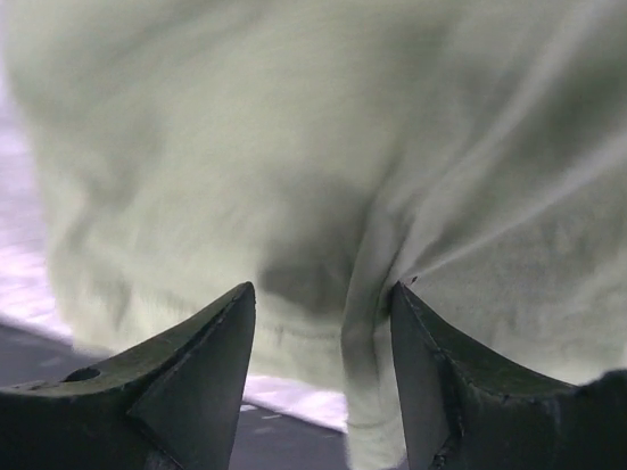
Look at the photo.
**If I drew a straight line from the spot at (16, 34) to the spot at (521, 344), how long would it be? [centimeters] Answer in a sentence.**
I'd say 18.3 cm.

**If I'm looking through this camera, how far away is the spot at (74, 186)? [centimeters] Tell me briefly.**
About 15.1 cm from the camera.

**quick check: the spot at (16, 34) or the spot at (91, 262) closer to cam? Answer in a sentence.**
That's the spot at (16, 34).

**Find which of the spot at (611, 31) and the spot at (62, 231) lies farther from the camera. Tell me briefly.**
Probably the spot at (62, 231).

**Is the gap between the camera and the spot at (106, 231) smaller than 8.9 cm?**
no

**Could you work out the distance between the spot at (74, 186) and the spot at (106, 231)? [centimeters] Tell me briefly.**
Close to 1.8 cm.

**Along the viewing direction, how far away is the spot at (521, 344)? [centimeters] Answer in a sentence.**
It's about 15.0 cm away.

